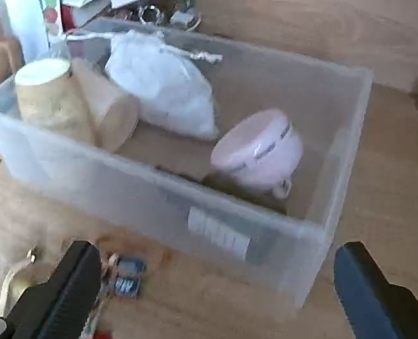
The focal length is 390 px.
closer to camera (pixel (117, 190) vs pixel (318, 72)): pixel (117, 190)
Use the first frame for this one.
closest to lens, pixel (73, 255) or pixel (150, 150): pixel (73, 255)
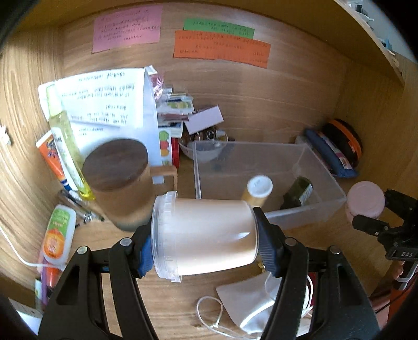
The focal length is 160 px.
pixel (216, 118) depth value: 29.0 centimeters
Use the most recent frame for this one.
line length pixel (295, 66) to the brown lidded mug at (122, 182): 44.7 centimeters
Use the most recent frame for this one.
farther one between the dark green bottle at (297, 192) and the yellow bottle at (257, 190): the dark green bottle
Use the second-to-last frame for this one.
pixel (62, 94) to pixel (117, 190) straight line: 6.9 centimeters
